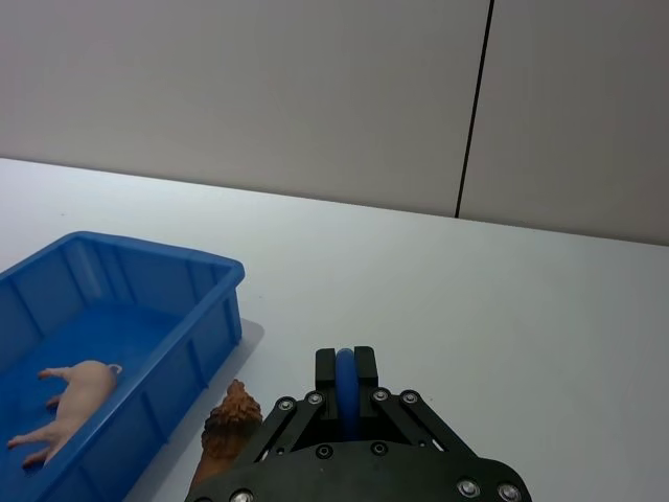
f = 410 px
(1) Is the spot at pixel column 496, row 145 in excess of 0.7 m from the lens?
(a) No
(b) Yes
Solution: a
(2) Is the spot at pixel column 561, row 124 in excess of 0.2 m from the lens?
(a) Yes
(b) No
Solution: a
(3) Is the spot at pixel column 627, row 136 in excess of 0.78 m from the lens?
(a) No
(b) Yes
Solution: a
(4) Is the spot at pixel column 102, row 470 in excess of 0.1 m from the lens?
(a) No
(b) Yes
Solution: b
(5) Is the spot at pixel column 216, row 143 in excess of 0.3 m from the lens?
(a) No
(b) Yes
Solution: b
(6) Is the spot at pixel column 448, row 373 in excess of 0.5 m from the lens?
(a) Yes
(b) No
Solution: b
